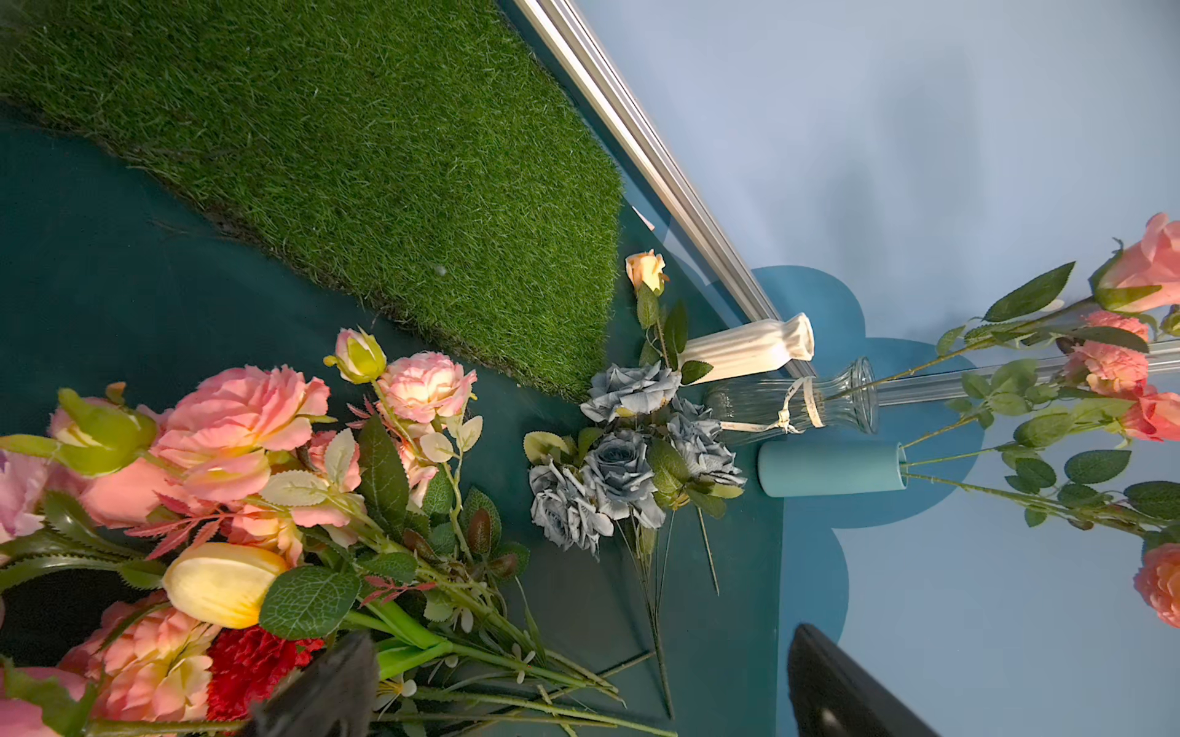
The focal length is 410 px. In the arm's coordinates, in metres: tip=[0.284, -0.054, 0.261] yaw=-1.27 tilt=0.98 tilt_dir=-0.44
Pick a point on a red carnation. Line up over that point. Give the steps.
Red carnation: at (255, 658)
Spot straight below the gripper: (339, 546)
Offset right in the picture ≈ -0.030 m
Offset up in the picture ≈ -0.046 m
Picture right, in the arm's axes = (cos(yaw), sin(yaw)) = (cos(-1.27), sin(-1.27)) = (0.296, -0.955)
Picture up, in the arm's axes = (-sin(yaw), cos(yaw)) = (0.955, 0.296)
Move = offset right × picture right + offset up × picture up = -0.030 × (0.296, -0.955) + (-0.046) × (0.955, 0.296) = (-0.053, 0.015) m
Goal = tip + move = (0.284, -0.054) + (-0.053, 0.015) = (0.231, -0.039) m
Length of the move = √((-0.053)² + 0.015²) = 0.055 m
Already lined up (within 0.02 m)? 0.055 ≥ 0.02, so no
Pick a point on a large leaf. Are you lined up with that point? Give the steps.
Large leaf: at (309, 600)
Spot straight below the gripper: (339, 546)
Offset right in the picture ≈ -0.016 m
Offset up in the picture ≈ -0.019 m
Picture right, in the arm's axes = (cos(yaw), sin(yaw)) = (cos(-1.27), sin(-1.27)) = (0.296, -0.955)
Picture up, in the arm's axes = (-sin(yaw), cos(yaw)) = (0.955, 0.296)
Move = offset right × picture right + offset up × picture up = -0.016 × (0.296, -0.955) + (-0.019) × (0.955, 0.296) = (-0.023, 0.010) m
Goal = tip + move = (0.284, -0.054) + (-0.023, 0.010) = (0.261, -0.044) m
Length of the move = √((-0.023)² + 0.010²) = 0.025 m
Lined up (within 0.02 m)? 0.025 ≥ 0.02, so no
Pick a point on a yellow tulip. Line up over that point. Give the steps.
Yellow tulip: at (219, 579)
Spot straight below the gripper: (339, 546)
Offset right in the picture ≈ -0.049 m
Offset up in the picture ≈ -0.007 m
Picture right, in the arm's axes = (cos(yaw), sin(yaw)) = (cos(-1.27), sin(-1.27)) = (0.296, -0.955)
Picture up, in the arm's axes = (-sin(yaw), cos(yaw)) = (0.955, 0.296)
Move = offset right × picture right + offset up × picture up = -0.049 × (0.296, -0.955) + (-0.007) × (0.955, 0.296) = (-0.021, 0.045) m
Goal = tip + move = (0.284, -0.054) + (-0.021, 0.045) = (0.263, -0.009) m
Length of the move = √((-0.021)² + 0.045²) = 0.050 m
Already lined up (within 0.02 m)? 0.050 ≥ 0.02, so no
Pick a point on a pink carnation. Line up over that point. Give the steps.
Pink carnation: at (424, 385)
Spot straight below the gripper: (339, 546)
Offset right in the picture ≈ 0.038 m
Offset up in the picture ≈ 0.088 m
Picture right, in the arm's axes = (cos(yaw), sin(yaw)) = (cos(-1.27), sin(-1.27)) = (0.296, -0.955)
Picture up, in the arm's axes = (-sin(yaw), cos(yaw)) = (0.955, 0.296)
Move = offset right × picture right + offset up × picture up = 0.038 × (0.296, -0.955) + 0.088 × (0.955, 0.296) = (0.095, -0.010) m
Goal = tip + move = (0.284, -0.054) + (0.095, -0.010) = (0.379, -0.064) m
Length of the move = √(0.095² + (-0.010)²) = 0.096 m
Already lined up (within 0.02 m)? 0.096 ≥ 0.02, so no
